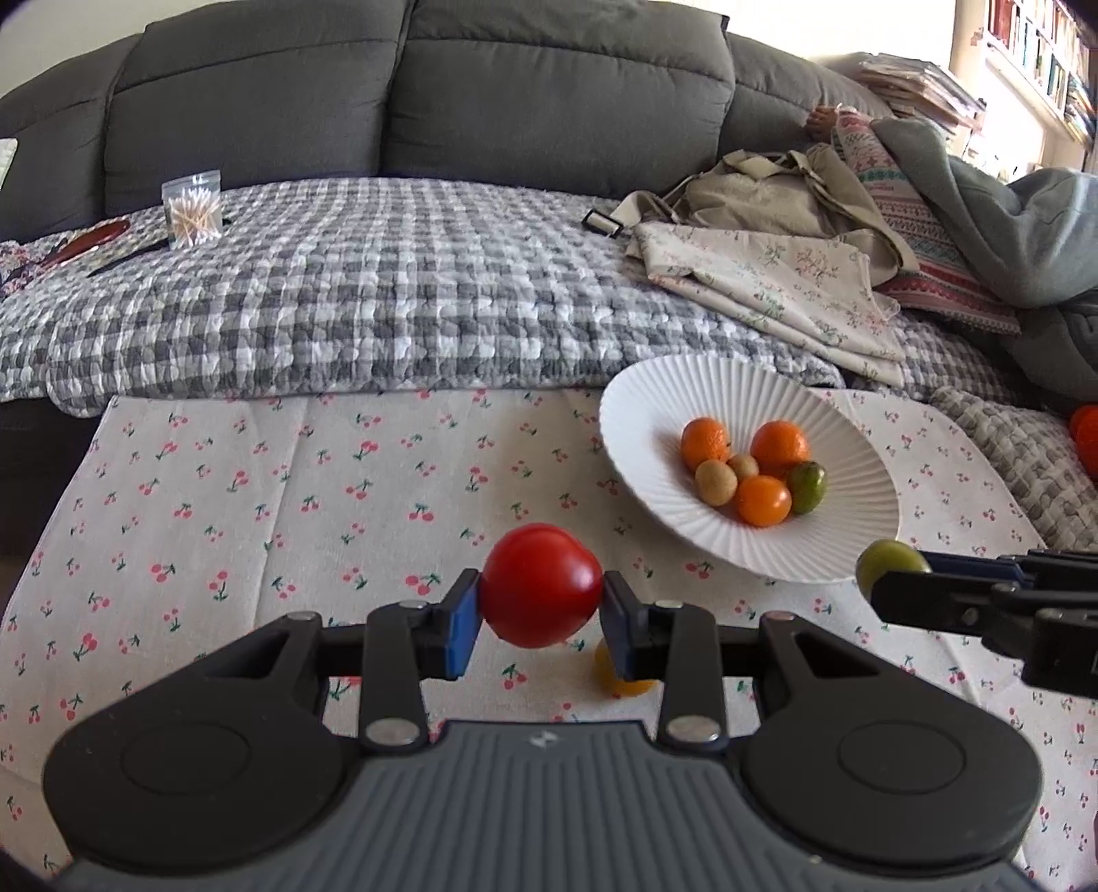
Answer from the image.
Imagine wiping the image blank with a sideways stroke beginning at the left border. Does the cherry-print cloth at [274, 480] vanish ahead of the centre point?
yes

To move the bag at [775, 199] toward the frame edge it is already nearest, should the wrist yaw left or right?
left

